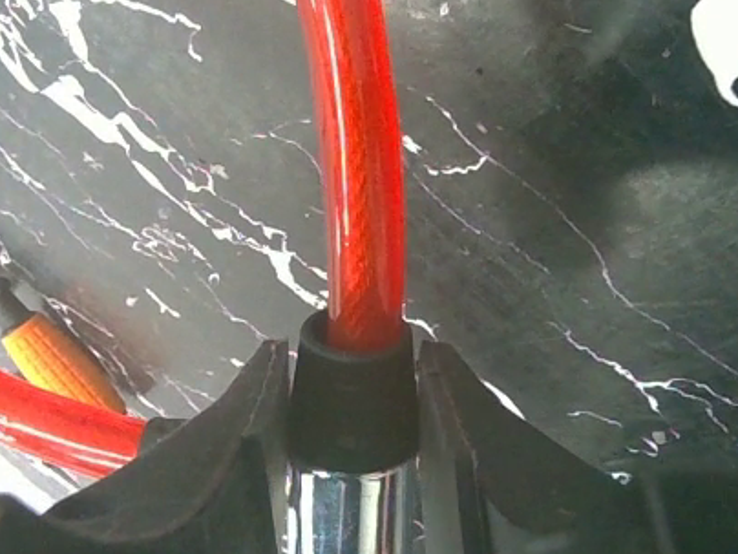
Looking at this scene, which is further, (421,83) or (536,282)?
(536,282)

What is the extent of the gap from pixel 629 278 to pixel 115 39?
135 mm

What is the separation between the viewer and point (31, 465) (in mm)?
663

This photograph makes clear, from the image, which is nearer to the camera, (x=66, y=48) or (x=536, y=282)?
(x=536, y=282)

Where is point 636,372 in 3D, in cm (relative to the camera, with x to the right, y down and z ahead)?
(5.9, 2.1, 17.6)

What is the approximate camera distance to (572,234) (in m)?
0.158

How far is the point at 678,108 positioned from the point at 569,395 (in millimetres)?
87

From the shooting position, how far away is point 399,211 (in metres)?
0.127

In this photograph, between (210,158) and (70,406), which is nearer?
(70,406)

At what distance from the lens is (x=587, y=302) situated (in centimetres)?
16.9

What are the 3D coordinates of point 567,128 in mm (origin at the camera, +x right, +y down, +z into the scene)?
(36, -27, 142)

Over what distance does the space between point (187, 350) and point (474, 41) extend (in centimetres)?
20.1

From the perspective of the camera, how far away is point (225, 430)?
9.8cm

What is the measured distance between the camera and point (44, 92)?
0.765ft

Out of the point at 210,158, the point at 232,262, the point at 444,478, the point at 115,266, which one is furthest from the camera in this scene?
the point at 115,266

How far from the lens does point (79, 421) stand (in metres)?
0.159

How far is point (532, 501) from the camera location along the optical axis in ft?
0.240

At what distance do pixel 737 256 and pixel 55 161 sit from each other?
208mm

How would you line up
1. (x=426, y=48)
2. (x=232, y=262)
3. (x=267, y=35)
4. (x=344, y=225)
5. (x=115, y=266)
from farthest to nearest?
1. (x=115, y=266)
2. (x=232, y=262)
3. (x=267, y=35)
4. (x=426, y=48)
5. (x=344, y=225)

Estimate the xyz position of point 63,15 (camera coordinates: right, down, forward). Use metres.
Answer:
(-0.079, -0.067, 0.202)

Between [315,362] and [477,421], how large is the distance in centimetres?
3.9

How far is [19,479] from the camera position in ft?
2.408

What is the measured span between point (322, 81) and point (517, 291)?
82 millimetres
